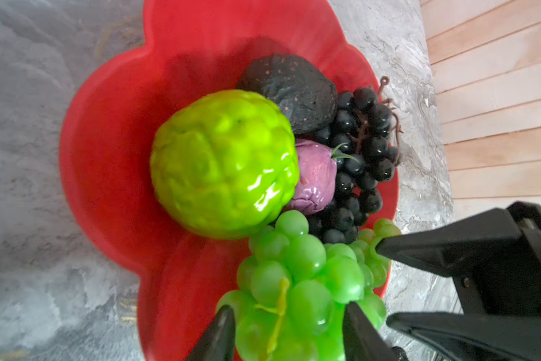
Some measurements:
Is the bumpy lime-green ball at (x=221, y=163) farther from or closer to the camera than the small purple ball at (x=315, y=175)? State which.

closer

Compared to the bumpy lime-green ball at (x=221, y=163), is the small purple ball at (x=315, y=175) more to the left or to the right in this photo?

right

Fingers open to 100 millimeters. Is the bumpy lime-green ball at (x=221, y=163) too wide for them? (Y/N)

N

